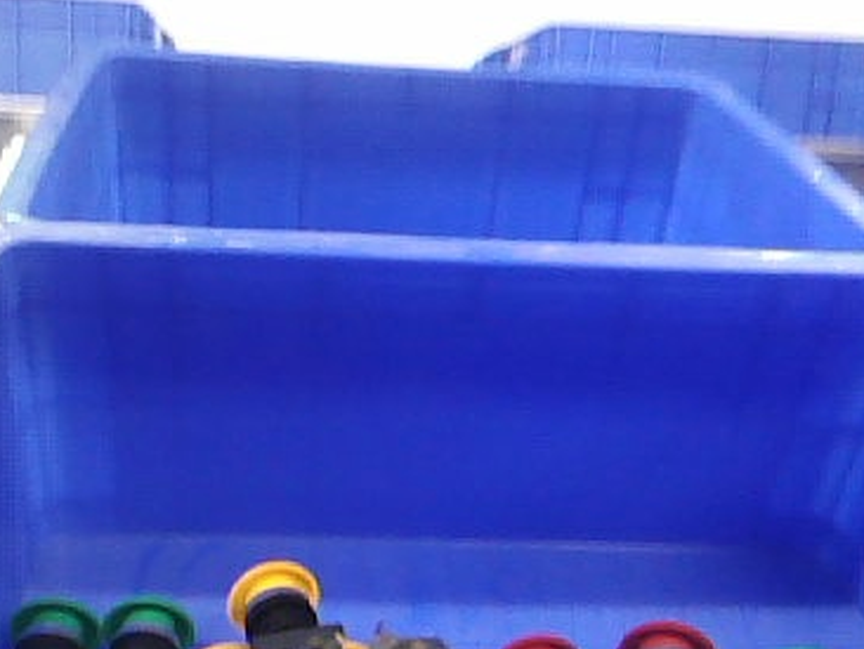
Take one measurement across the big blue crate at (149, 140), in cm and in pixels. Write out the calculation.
Real size ≈ 43.4 cm
Edges: (34, 134), (827, 168)
Size in the image = √((827 - 34)² + (168 - 134)²) = 794 px
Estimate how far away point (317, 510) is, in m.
0.576
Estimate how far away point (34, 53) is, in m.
1.435
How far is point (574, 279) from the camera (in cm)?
51.2
